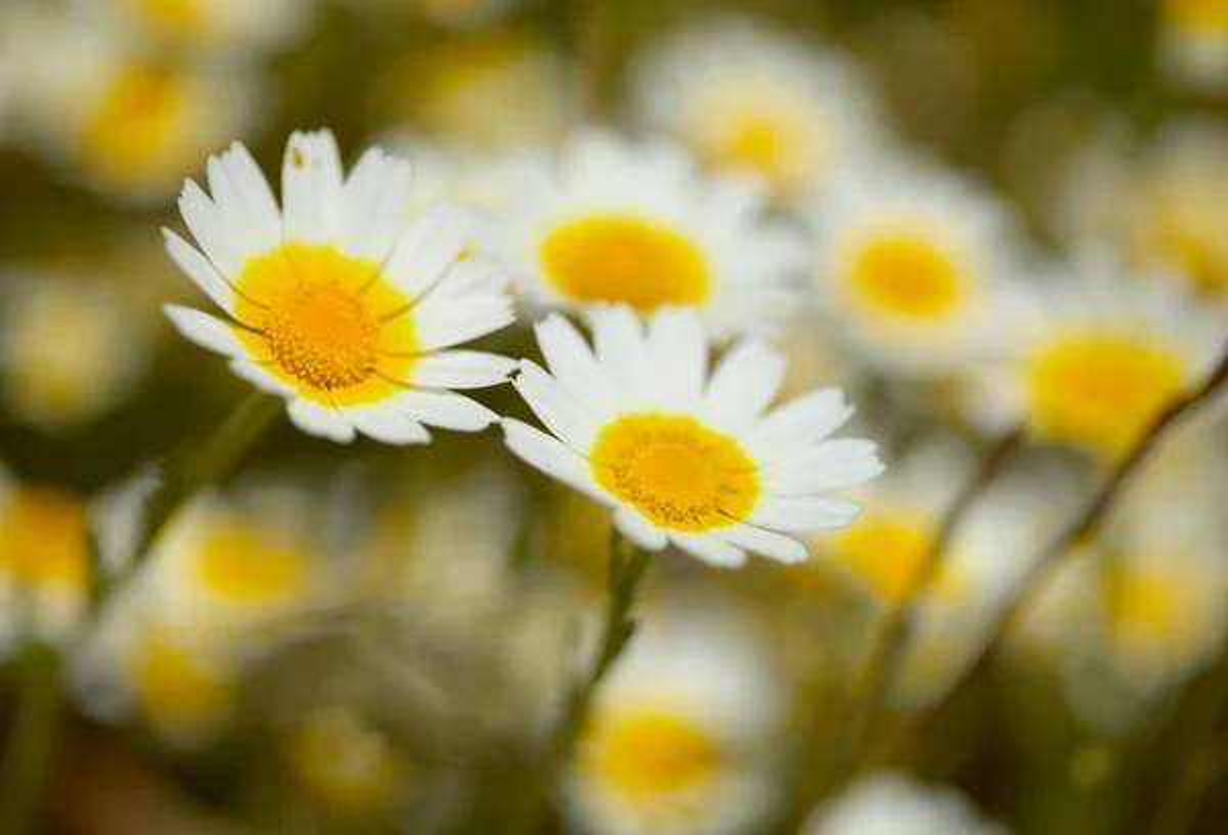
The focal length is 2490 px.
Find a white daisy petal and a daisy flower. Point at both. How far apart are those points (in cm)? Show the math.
White daisy petal: at (803, 512), depth ≈ 24.8 cm
Daisy flower: at (688, 436), depth ≈ 26.7 cm
Difference in the image plane ≈ 1.3 cm
Depth difference = 26.7 - 24.8 = 1.9 cm
Distance = sqrt(difference in the image plane^2 + depth difference^2) = sqrt(1.3^2 + 1.9^2) = 2.3 cm
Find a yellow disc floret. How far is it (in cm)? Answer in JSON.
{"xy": [328, 324], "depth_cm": 25.9}
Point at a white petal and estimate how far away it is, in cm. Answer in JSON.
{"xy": [823, 467], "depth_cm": 25.5}
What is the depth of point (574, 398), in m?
0.259
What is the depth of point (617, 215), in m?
0.317
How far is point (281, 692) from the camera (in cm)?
33.9
